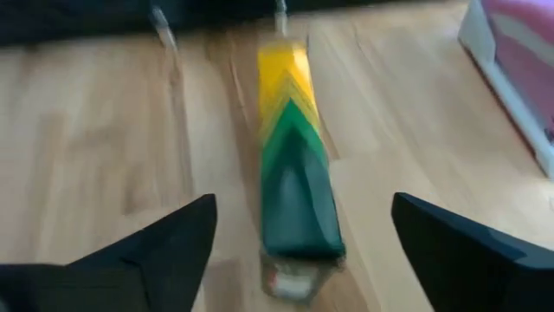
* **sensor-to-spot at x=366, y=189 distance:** 18.0 cm
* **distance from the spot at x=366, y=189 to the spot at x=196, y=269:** 12.3 cm
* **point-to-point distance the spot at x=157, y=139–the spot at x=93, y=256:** 14.6 cm
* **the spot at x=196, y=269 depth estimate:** 8.7 cm
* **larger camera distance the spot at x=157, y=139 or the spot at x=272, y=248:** the spot at x=157, y=139
